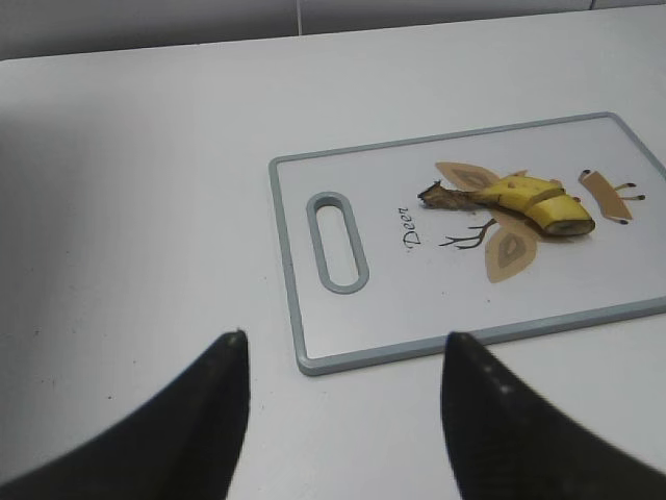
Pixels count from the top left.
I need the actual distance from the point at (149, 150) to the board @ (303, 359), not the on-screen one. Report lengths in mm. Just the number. 285
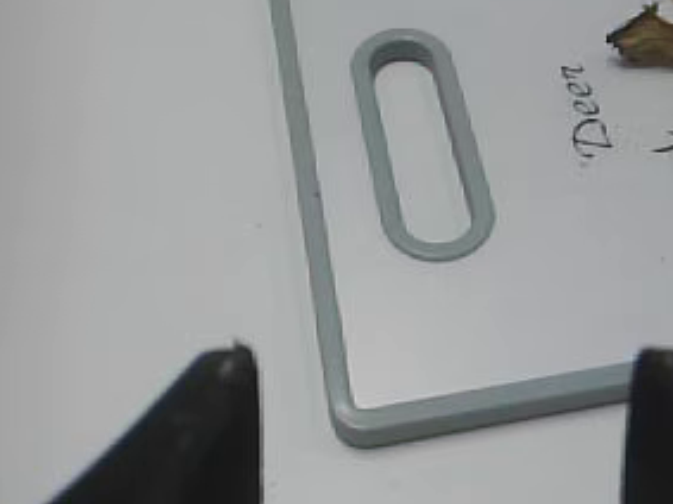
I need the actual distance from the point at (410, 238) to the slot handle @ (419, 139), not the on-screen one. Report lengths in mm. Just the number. 47
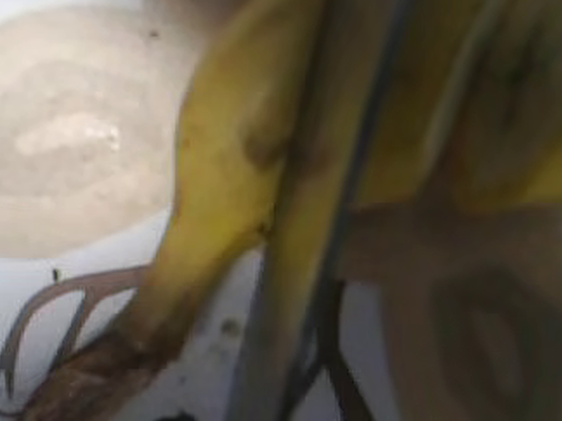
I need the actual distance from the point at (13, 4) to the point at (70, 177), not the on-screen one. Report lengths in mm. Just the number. 27
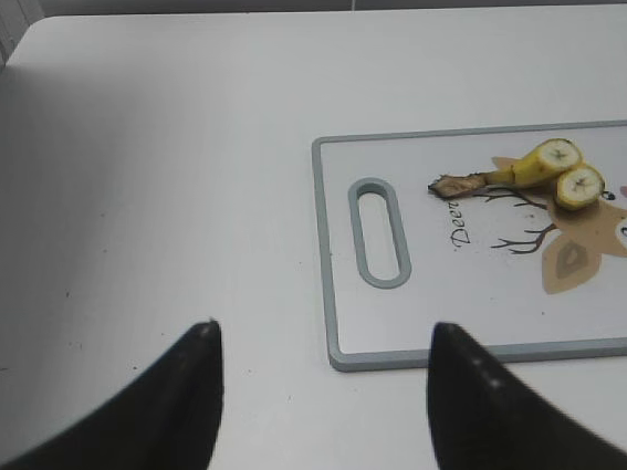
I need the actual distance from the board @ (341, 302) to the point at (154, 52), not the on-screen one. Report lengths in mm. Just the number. 382
